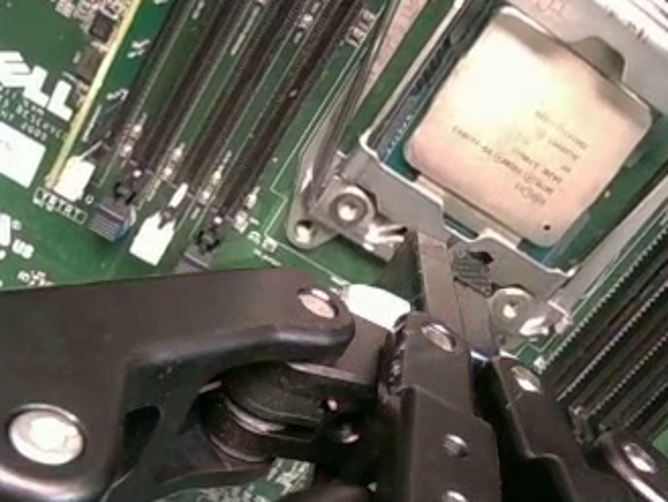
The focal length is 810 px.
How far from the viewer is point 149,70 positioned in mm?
177

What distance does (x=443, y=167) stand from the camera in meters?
0.177

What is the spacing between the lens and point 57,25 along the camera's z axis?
0.586 feet

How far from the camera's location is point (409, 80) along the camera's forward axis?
6.93 inches

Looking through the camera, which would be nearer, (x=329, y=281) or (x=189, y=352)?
(x=189, y=352)

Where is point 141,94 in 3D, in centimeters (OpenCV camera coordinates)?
(-4.1, -3.3, 17.8)

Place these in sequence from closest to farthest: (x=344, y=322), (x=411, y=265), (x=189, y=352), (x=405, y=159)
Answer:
(x=189, y=352), (x=344, y=322), (x=411, y=265), (x=405, y=159)

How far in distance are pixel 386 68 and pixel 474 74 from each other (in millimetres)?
19

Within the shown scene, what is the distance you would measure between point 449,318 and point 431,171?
2.01 inches

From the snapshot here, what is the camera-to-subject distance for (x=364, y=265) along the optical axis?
7.76 inches

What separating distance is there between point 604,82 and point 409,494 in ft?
0.387

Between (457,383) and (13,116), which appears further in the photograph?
(13,116)

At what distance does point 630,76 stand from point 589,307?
0.059 meters

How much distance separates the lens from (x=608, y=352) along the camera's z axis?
200mm

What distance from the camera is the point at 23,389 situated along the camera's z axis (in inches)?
2.91

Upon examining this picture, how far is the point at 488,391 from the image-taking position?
122mm

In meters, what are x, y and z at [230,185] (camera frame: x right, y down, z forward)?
(-0.023, -0.015, 0.188)

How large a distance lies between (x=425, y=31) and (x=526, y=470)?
0.103 meters

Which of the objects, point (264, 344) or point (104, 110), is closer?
point (264, 344)

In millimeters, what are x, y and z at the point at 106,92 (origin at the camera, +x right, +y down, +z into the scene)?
(-43, -30, 157)

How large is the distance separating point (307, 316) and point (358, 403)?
15mm

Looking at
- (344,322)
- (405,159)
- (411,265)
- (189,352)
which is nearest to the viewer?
(189,352)

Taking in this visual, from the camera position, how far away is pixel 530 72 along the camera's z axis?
0.169 metres
